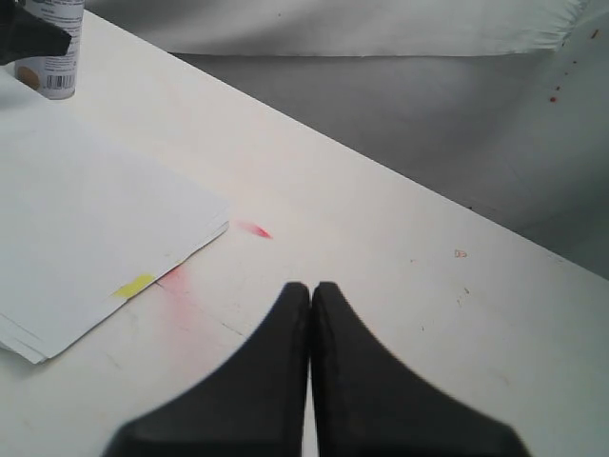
Would you say the surface at column 276, row 220 or the surface at column 229, row 35 is farther from the camera?
Options: the surface at column 229, row 35 | the surface at column 276, row 220
the surface at column 229, row 35
Which one is closer up, the surface at column 209, row 120 or the surface at column 258, row 267?
Options: the surface at column 258, row 267 | the surface at column 209, row 120
the surface at column 258, row 267
Tell me how far into the scene the surface at column 345, row 208 sits, measured from the camera.
Options: 21.2 in | 13.7 in | 32.6 in
21.2 in
